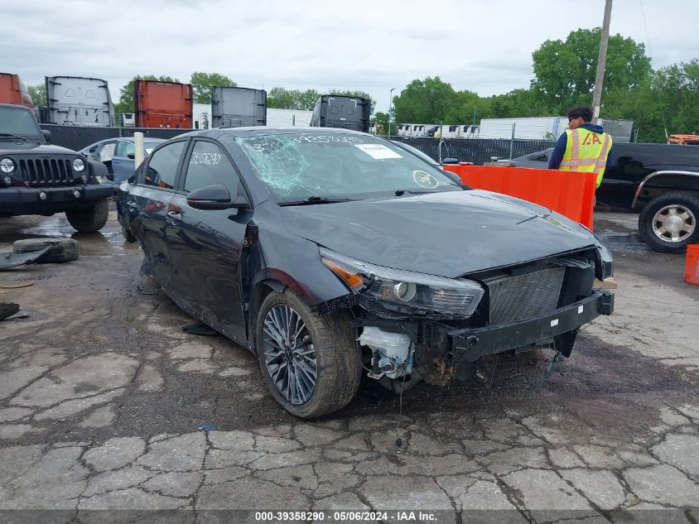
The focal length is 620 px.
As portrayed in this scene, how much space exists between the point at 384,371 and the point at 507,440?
0.79m

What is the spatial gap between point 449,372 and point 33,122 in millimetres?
9011

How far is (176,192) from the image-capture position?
15.9 ft

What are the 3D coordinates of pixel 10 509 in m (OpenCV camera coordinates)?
(-1.46, 1.06, 2.67)

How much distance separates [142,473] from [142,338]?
2.10m

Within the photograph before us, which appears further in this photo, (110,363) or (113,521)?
(110,363)

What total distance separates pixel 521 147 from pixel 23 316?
19675mm

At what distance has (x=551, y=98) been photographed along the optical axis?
250ft

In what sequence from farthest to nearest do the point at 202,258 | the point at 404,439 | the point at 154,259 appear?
1. the point at 154,259
2. the point at 202,258
3. the point at 404,439

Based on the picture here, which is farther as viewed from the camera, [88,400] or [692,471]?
[88,400]

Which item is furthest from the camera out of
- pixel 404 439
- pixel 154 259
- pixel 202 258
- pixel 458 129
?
pixel 458 129

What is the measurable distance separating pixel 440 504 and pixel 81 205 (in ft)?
26.2

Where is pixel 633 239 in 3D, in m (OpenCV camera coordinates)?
(4.60, -0.36, 10.07)

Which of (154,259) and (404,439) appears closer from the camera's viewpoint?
(404,439)

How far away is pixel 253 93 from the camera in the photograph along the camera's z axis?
2219 centimetres

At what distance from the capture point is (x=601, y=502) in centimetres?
272

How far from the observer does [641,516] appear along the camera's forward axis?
2.62 meters

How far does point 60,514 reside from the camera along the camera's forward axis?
2643 millimetres

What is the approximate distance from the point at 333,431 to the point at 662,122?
4899cm

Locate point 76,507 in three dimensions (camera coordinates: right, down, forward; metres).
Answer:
(-1.18, 1.06, 2.70)

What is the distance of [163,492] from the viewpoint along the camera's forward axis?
9.19 ft

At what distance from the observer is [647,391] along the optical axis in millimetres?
3923

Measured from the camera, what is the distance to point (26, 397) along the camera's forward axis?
12.5 ft
